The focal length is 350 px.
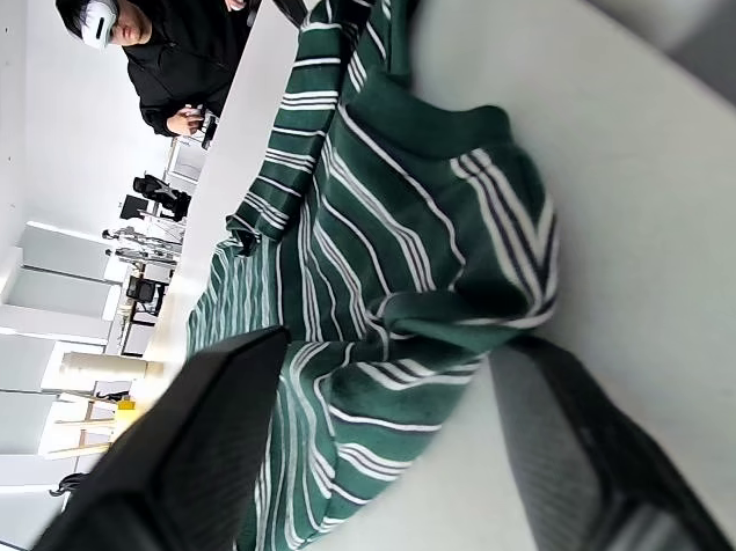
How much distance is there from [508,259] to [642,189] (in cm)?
3.7

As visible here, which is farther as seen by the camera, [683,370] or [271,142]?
[271,142]

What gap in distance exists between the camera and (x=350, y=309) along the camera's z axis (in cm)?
14.9

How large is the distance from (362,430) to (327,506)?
58 mm

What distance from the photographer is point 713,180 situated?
0.076m

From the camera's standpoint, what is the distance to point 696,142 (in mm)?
80

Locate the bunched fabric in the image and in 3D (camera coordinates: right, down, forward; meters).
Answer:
(436, 229), at (0.022, -0.014, 0.111)

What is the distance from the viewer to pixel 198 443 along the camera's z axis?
0.059 meters

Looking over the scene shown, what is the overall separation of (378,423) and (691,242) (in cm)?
8.8

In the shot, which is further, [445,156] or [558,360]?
[445,156]

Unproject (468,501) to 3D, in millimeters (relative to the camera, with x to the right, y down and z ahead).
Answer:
(30, 67, 99)

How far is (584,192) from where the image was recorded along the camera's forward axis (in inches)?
3.77

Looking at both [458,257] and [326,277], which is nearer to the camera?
[458,257]

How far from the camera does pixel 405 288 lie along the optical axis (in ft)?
0.387

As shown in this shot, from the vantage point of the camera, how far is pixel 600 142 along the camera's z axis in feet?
0.317

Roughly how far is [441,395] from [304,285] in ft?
0.366

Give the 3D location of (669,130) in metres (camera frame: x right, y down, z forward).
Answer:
(0.073, -0.035, 0.085)

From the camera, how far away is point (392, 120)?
0.142m
